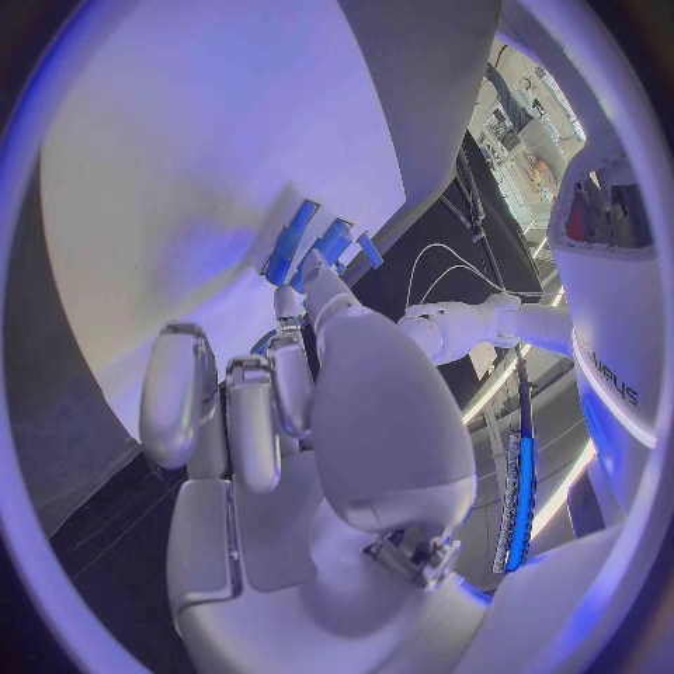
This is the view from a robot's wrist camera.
Operator: What is the distance between the camera and the surface at [214, 249] in m?
Robot: Depth: 0.089 m.
Operator: At what distance from the camera does the surface at [354, 197] appear in m?
Robot: It's 0.154 m away.
Operator: How much farther into the scene does the surface at [385, 304] lie than the surface at [160, 326] in m?
Robot: It's 0.625 m farther away.
Operator: What is the depth value of the surface at [489, 306] in m?
Robot: That's 0.370 m.
Operator: distance camera the surface at [325, 195]
Give it in m.
Robot: It's 0.124 m away.
Operator: Along the viewing direction, how far away is the surface at [455, 233] in m?
Robot: Looks like 0.585 m.
Operator: Calculate the distance from the surface at [489, 306] to the surface at [385, 304]. Give it in m.
Robot: Straight line: 0.393 m.
